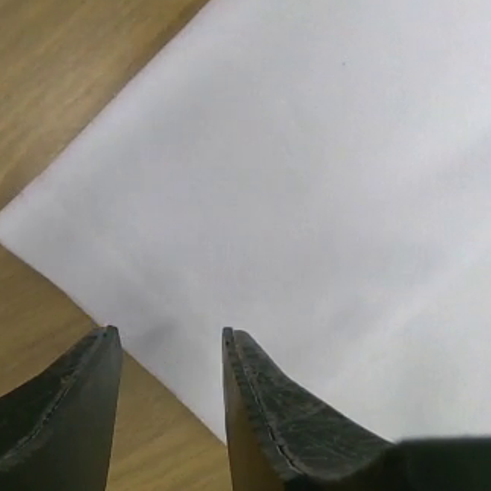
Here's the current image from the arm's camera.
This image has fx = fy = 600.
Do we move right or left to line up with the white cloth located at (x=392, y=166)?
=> Confirmed: right.
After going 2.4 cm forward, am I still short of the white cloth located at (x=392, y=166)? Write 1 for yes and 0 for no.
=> 1
